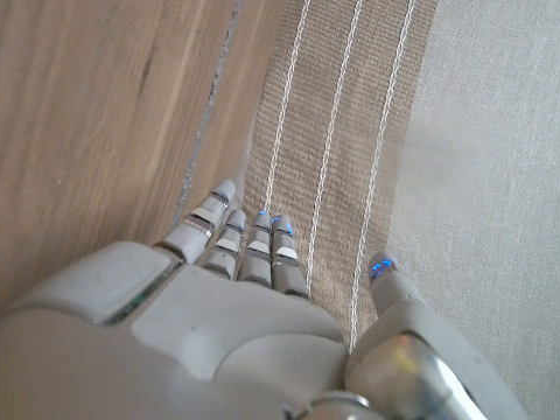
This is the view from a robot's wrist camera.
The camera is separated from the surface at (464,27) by 551 millimeters.
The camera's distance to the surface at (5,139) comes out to 94 millimeters.
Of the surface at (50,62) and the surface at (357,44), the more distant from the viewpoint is the surface at (357,44).
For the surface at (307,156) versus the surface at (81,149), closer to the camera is the surface at (81,149).
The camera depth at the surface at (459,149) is 550 millimeters.
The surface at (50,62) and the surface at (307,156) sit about 470 millimeters from each other.
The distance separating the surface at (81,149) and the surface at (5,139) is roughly 35 millimeters.
